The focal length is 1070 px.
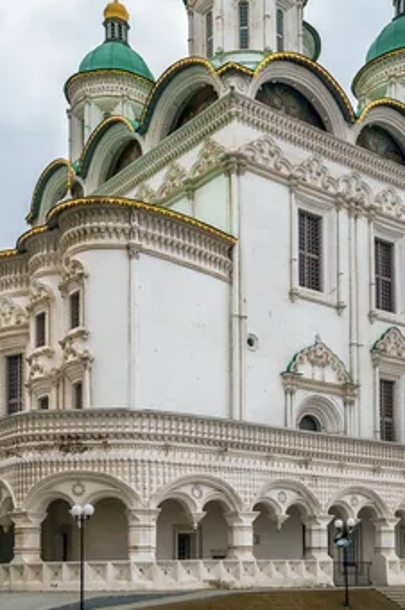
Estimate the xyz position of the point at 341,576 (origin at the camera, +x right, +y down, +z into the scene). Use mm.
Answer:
(4004, 7778, 31357)

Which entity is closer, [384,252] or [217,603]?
[217,603]

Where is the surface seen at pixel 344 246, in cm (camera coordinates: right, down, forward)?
(454, -185, 3389)

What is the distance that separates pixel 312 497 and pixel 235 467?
9.82 ft

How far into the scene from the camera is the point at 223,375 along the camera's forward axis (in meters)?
29.8

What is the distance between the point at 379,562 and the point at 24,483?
10615 mm

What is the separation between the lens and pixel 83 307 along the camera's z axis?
2801 centimetres

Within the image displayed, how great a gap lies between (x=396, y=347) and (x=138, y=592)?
49.3 feet

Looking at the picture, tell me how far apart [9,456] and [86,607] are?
5.74m

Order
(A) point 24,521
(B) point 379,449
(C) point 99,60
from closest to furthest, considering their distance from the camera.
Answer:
(A) point 24,521, (B) point 379,449, (C) point 99,60

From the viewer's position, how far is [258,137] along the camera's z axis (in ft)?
103

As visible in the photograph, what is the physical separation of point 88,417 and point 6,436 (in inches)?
98.2

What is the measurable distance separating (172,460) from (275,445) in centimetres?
350

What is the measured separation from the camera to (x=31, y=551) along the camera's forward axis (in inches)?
996

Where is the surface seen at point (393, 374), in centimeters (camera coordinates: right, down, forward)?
(630, 227, 3536)

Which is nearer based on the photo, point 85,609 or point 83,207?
point 85,609

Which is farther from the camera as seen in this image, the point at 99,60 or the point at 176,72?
the point at 99,60

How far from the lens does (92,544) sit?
27076 mm

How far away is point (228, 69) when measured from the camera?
3091 centimetres

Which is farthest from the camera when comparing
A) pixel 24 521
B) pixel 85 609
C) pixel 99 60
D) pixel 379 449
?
pixel 99 60

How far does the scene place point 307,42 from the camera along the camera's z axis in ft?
136

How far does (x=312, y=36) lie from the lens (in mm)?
42009

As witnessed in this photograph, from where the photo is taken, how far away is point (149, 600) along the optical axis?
73.1ft
